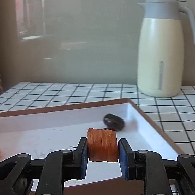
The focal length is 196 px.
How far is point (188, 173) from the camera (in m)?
0.077
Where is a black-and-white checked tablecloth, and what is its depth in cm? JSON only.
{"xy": [182, 124], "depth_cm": 40.3}
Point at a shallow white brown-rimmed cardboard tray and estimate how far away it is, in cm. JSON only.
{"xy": [57, 110], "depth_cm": 38.9}
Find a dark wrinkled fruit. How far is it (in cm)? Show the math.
Pixel: (113, 121)
Edge pixels: (103, 120), (124, 124)
Apparent span = sqrt((124 - 103)^2 + (124 - 120)^2) = 21 px
Physical span: about 4.3 cm
Depth = focal length * physical span / apparent span = 196 * 4.3 / 21 = 40.1 cm
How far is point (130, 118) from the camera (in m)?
0.412
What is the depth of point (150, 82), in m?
0.531
